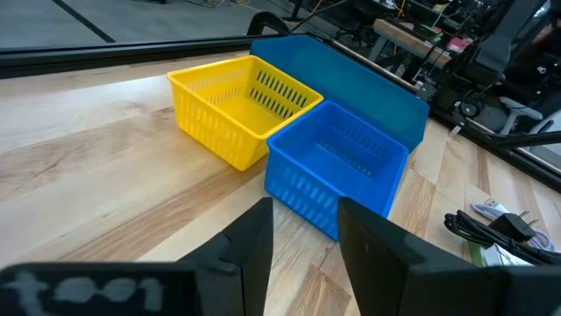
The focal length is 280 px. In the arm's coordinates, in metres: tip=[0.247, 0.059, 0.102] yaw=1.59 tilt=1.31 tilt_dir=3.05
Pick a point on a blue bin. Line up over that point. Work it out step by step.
Blue bin: at (336, 159)
Where the gripper would land: below the picture
Offset right in the picture ≈ 0.101 m
Offset up in the picture ≈ 0.211 m
Picture right, in the arm's axes = (cos(yaw), sin(yaw)) = (cos(1.59), sin(1.59)) = (-0.019, 1.000)
Picture up, in the arm's axes = (-sin(yaw), cos(yaw)) = (-1.000, -0.019)
Move = offset right × picture right + offset up × picture up = 0.101 × (-0.019, 1.000) + 0.211 × (-1.000, -0.019) = (-0.213, 0.097) m
New position = tip + move = (0.247, 0.059) + (-0.213, 0.097) = (0.034, 0.156) m
Length of the move = √((-0.213)² + 0.097²) = 0.234 m
Lined up to begin with (within 0.02 m)? 0.234 ≥ 0.02, so no
